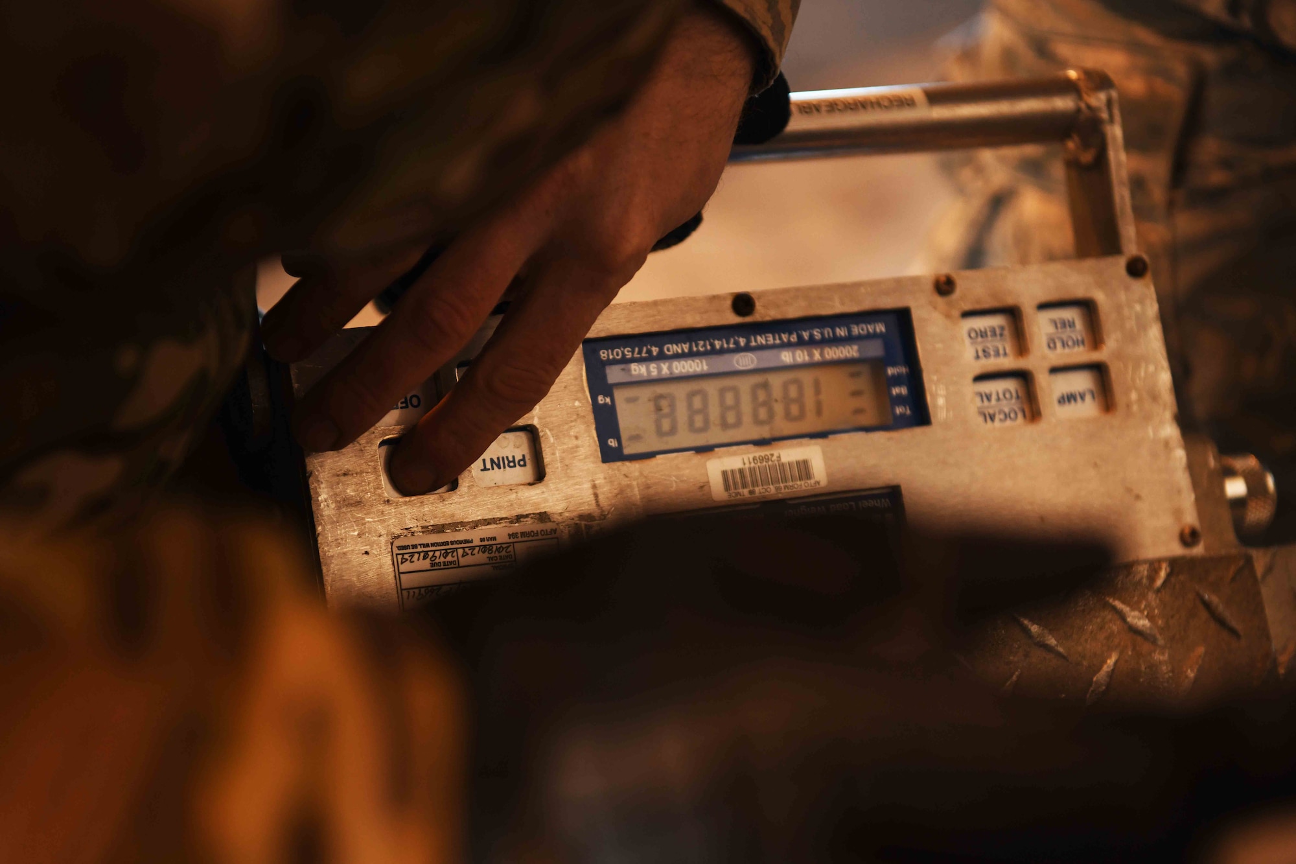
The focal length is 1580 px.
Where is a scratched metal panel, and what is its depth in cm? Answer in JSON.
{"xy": [929, 465], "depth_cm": 47.1}
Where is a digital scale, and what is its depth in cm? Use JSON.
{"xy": [829, 391], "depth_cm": 47.6}
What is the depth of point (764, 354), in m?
0.476
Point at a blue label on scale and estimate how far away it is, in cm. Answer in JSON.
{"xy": [752, 384], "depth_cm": 47.3}
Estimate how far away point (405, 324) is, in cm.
40.4
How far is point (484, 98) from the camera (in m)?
0.301
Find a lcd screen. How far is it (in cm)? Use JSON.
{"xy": [752, 405], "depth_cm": 47.1}
